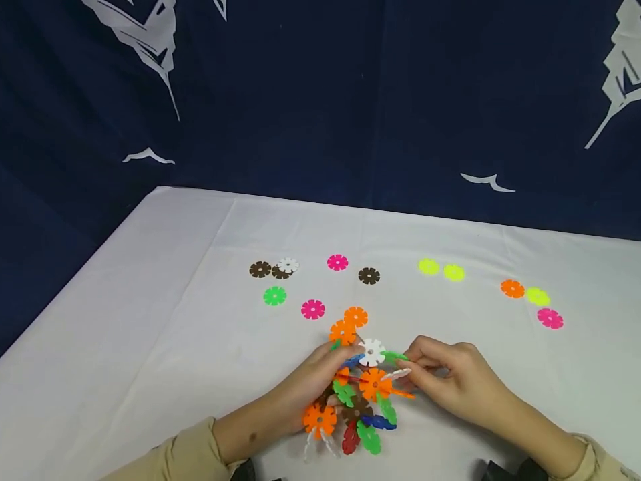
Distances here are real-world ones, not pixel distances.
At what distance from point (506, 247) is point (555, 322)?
144 mm

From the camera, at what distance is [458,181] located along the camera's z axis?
19.06 inches

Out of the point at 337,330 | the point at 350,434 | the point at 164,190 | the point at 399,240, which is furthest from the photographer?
the point at 164,190

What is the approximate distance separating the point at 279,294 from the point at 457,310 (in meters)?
0.253

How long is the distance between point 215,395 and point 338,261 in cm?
25.2

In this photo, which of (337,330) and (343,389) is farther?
(337,330)

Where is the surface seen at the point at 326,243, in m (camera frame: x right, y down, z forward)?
(0.011, 0.006, 0.523)

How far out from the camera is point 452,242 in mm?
522

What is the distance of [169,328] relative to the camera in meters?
0.425

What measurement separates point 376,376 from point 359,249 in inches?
9.64

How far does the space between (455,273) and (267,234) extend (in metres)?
0.310

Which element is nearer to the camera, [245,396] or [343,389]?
[343,389]

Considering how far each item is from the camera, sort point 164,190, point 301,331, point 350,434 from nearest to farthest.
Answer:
point 350,434 < point 301,331 < point 164,190

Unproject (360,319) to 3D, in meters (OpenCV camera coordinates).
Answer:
(0.055, 0.119, 0.430)

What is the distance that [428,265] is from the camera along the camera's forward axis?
492 millimetres

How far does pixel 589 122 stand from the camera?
38.2cm

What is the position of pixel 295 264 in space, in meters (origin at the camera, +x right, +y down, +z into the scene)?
(-0.039, 0.040, 0.493)

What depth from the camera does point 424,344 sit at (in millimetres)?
303

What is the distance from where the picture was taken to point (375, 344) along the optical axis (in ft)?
1.104

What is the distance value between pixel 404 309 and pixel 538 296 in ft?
0.658

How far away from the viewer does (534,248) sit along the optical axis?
50.8 centimetres

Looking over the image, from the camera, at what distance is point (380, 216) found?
22.40 inches
